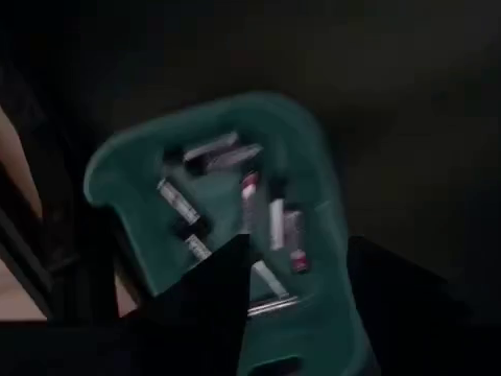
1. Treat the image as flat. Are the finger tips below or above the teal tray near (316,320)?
In the image, the finger tips are above the teal tray near (316,320).
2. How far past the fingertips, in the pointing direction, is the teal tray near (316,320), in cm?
Something like 6.1 centimetres.
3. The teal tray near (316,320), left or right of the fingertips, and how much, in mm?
It comes to 19 millimetres right.
